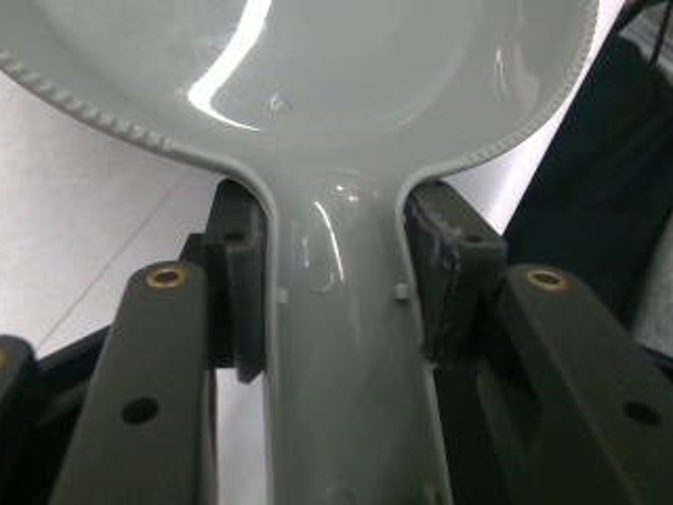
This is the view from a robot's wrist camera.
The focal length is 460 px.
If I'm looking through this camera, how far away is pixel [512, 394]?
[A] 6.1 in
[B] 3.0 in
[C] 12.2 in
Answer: B
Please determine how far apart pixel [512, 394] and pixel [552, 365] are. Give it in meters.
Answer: 0.015 m
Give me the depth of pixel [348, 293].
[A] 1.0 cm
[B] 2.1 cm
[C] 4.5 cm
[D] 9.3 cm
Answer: D
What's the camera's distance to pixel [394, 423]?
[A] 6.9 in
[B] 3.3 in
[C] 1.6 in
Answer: B
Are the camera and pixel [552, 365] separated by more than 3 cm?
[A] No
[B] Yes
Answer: B
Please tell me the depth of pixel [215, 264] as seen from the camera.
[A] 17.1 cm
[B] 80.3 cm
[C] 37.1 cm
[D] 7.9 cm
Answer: D
